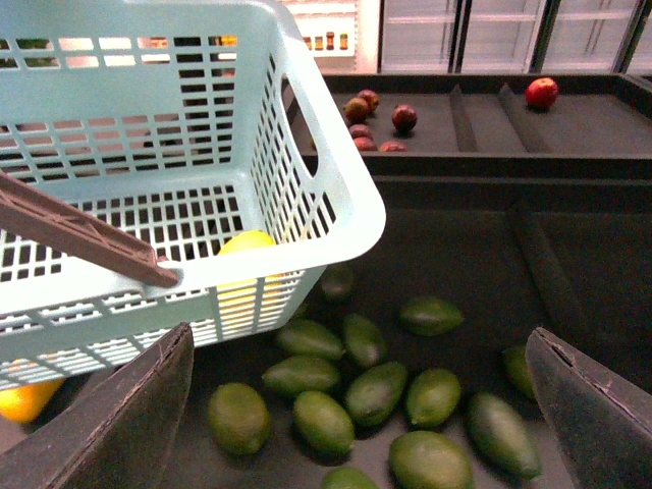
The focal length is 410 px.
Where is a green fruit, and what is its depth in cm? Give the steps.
Position in the image: (323, 420)
Opposite edges: (297, 397), (349, 450)
Size in the image = sqrt((349 - 297)^2 + (450 - 397)^2) = 74 px
True size: about 7.3 cm
Distance = focal length * true size / size in the image = 410 * 7.3 / 74 = 40.4 cm
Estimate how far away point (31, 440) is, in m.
0.063
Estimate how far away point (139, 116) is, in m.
0.398
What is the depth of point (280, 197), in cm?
35.6
